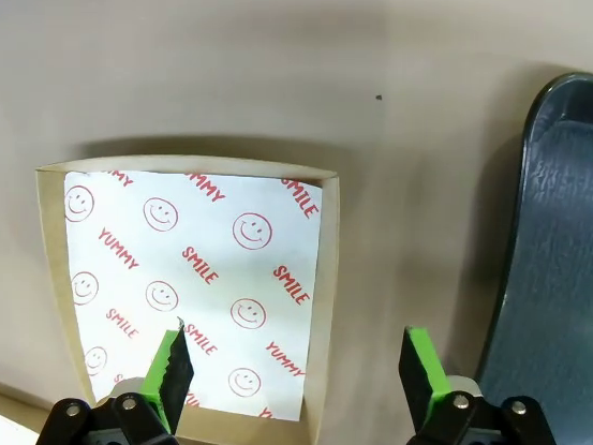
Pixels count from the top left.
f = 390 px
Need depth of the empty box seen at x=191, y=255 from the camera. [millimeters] 182
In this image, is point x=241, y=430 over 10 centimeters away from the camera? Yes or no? Yes.
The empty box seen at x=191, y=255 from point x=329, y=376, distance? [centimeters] 9.7
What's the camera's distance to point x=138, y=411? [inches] 3.4
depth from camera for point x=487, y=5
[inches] 5.3
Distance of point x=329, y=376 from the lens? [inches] 7.7
